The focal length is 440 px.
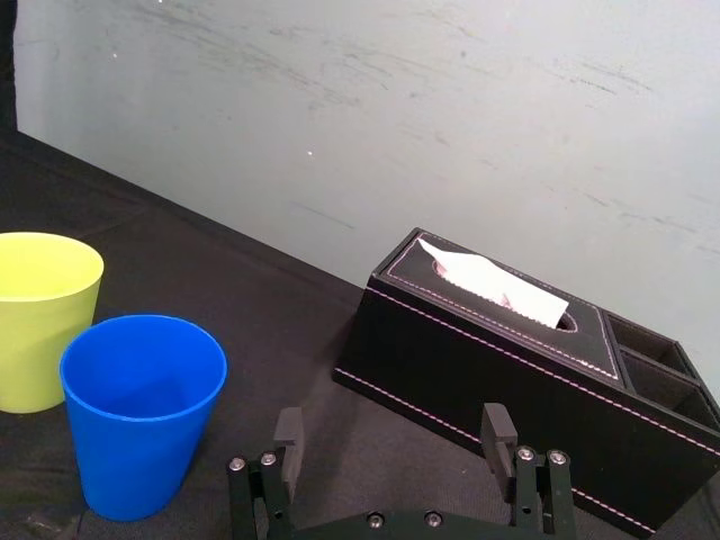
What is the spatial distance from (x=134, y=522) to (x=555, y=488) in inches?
7.41

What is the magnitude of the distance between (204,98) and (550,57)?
1.767ft

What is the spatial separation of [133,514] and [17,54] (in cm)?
99.9

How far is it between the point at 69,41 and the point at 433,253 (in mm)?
846

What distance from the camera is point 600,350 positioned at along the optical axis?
29.8 cm

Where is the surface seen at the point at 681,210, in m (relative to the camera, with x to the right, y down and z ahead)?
(0.404, -0.085, 0.560)

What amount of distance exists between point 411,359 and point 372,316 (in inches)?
1.56

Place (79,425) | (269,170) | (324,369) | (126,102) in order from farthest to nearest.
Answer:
1. (126,102)
2. (269,170)
3. (324,369)
4. (79,425)

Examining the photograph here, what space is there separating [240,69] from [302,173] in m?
0.190

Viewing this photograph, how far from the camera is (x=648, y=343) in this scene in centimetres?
36.0

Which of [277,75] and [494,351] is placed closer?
[494,351]

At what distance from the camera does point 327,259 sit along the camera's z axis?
0.766m

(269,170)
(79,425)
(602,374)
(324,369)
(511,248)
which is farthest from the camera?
(269,170)

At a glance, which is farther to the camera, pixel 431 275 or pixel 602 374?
pixel 431 275

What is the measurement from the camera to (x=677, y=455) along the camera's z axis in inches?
10.31

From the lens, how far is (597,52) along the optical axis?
533 mm

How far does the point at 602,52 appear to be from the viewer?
531 millimetres

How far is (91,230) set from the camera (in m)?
0.408

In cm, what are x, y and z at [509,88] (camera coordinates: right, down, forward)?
(19.0, -24.9, 58.0)

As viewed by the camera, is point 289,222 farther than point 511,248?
Yes

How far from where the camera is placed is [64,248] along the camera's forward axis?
0.243 meters

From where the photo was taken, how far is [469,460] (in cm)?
30.9

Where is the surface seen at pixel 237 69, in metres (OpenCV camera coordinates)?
(-0.202, -0.332, 0.703)
